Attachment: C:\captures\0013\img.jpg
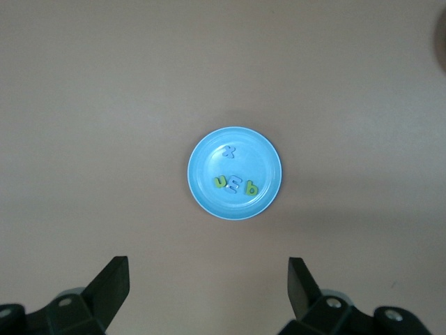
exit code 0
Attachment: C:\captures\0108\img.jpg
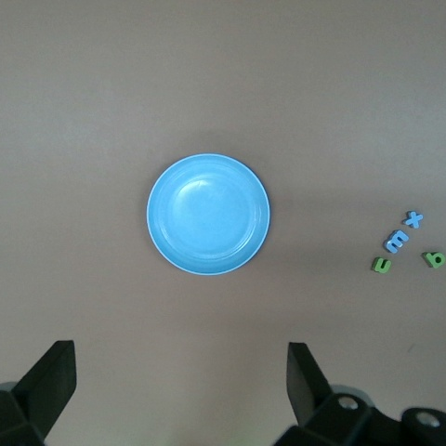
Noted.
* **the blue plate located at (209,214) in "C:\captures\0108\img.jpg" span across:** 7.9 inches
